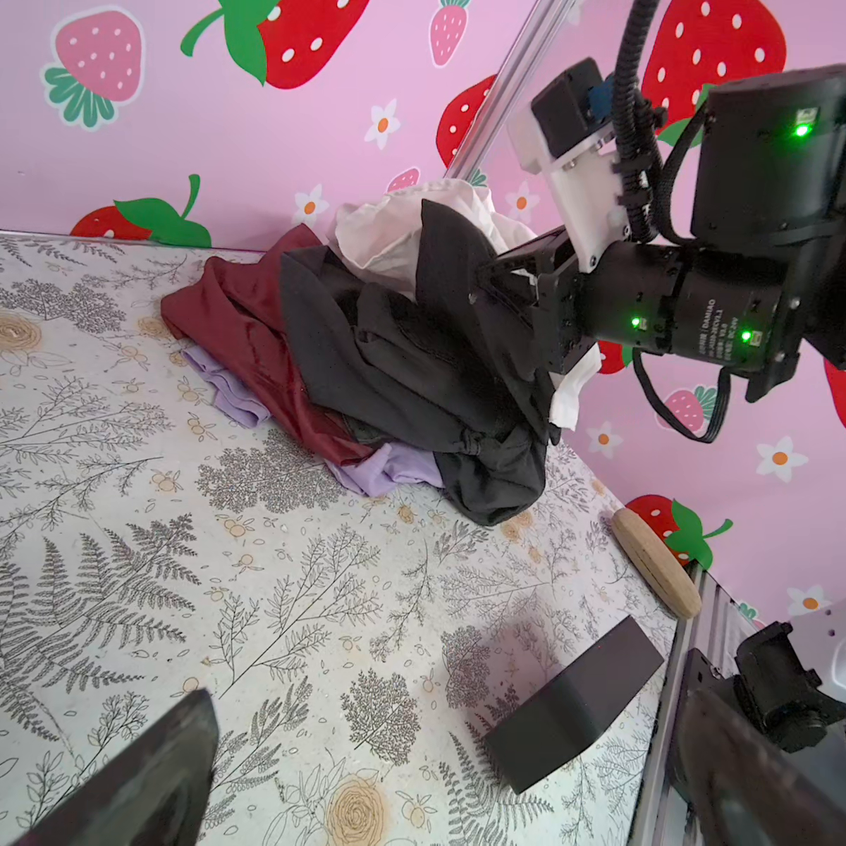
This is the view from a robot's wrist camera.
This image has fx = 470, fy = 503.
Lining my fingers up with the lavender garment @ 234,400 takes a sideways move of nineteen centimetres to the left.
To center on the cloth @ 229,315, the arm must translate left.
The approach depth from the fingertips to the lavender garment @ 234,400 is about thirty-four centimetres.
